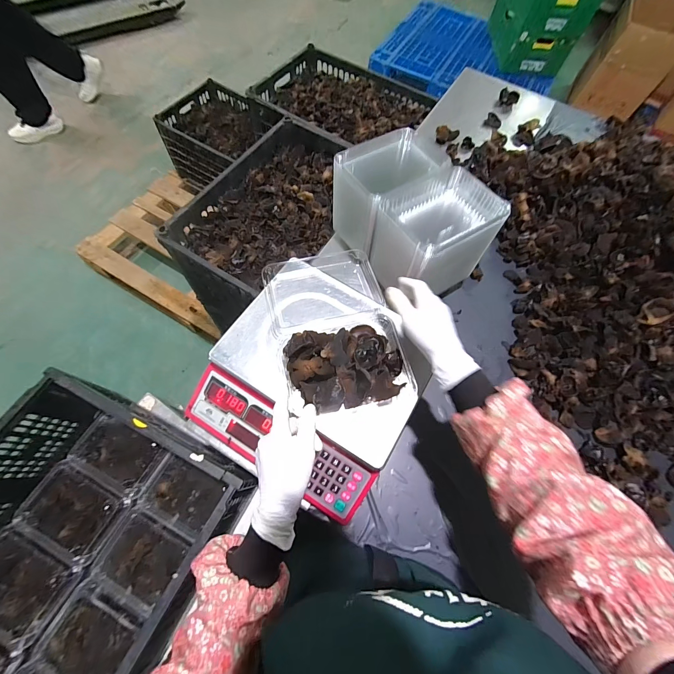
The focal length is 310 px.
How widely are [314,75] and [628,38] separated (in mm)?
1969

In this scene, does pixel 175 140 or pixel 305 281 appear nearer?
pixel 305 281

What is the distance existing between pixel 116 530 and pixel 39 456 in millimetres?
199

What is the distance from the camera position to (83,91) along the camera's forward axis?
1.67 m

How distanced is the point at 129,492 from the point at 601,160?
1.15 m

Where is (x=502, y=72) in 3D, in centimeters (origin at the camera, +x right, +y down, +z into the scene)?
(108.8, -173.7, 204.2)

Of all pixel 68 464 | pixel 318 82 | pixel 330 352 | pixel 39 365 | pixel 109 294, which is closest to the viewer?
pixel 330 352

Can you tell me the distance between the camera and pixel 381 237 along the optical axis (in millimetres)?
533

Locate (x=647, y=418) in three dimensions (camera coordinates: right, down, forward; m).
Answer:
(0.532, 0.139, 0.534)

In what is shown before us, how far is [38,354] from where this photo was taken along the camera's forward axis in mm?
1273

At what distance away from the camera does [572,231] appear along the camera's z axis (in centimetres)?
62.9

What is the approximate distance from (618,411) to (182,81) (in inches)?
105.36

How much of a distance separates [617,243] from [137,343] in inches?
63.41

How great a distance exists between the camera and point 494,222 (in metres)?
0.47

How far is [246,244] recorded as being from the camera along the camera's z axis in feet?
2.50

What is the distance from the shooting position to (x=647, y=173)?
0.58 m

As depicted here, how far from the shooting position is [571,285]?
0.62 m

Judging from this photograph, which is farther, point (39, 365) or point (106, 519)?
point (39, 365)

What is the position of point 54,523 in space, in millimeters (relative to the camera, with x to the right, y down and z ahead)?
(-548, 362, 605)

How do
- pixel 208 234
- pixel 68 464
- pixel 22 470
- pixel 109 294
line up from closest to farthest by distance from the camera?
pixel 22 470 < pixel 68 464 < pixel 208 234 < pixel 109 294

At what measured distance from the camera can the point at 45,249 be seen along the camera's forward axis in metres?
1.43

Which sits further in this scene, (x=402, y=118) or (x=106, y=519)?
(x=402, y=118)

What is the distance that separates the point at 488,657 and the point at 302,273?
471 mm
